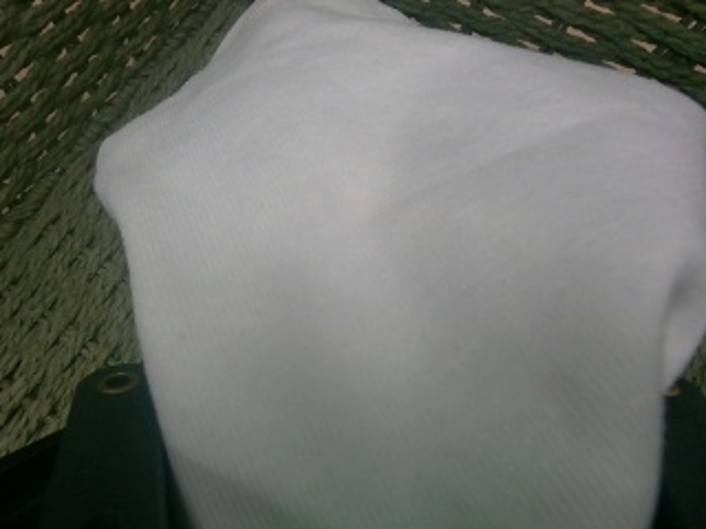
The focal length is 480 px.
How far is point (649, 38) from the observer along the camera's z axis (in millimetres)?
147

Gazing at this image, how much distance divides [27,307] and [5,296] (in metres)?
0.010

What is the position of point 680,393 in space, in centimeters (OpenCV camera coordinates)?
(5.1, 2.0, 7.9)

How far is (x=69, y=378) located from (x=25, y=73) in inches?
3.87

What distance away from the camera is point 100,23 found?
0.158 metres

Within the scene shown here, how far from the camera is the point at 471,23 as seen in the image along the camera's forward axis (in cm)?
17.1

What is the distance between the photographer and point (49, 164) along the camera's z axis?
0.546ft

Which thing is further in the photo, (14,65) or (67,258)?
(67,258)

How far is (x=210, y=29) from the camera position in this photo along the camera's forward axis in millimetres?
196

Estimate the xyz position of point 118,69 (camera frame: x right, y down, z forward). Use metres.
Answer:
(-0.090, -0.075, 0.175)

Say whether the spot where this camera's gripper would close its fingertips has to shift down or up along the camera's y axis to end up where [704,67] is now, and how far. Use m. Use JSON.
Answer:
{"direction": "up", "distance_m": 0.063}

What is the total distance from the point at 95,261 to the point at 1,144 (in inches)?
1.88

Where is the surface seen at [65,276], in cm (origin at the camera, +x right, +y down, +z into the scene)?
(-10.0, 0.4, 15.7)

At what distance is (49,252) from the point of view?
160mm

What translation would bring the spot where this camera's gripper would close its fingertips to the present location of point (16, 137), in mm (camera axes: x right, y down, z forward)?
(-111, -49, 37)

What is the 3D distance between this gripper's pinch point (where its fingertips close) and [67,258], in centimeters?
11.0

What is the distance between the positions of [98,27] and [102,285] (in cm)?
8.9

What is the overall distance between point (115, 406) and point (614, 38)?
0.167 meters

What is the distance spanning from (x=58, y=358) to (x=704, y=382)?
20.3 centimetres

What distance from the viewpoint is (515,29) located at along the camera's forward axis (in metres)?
0.165

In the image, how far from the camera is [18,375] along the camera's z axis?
14.5 centimetres

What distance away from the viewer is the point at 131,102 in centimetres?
18.3
